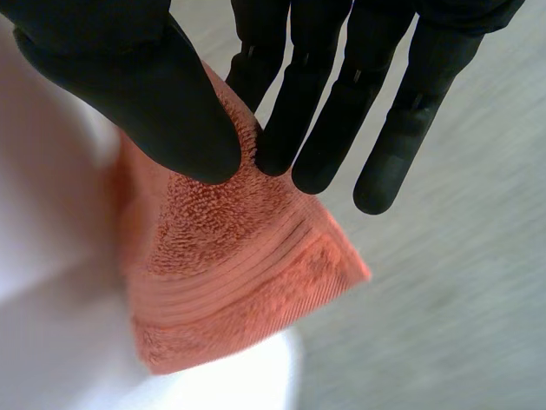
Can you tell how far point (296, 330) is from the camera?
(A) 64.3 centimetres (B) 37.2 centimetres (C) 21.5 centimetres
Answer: (A) 64.3 centimetres
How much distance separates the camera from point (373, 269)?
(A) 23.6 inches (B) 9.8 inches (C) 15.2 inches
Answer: (A) 23.6 inches
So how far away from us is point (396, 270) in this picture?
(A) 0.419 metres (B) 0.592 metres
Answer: (B) 0.592 metres
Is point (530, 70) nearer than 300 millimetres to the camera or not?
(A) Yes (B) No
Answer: (B) No
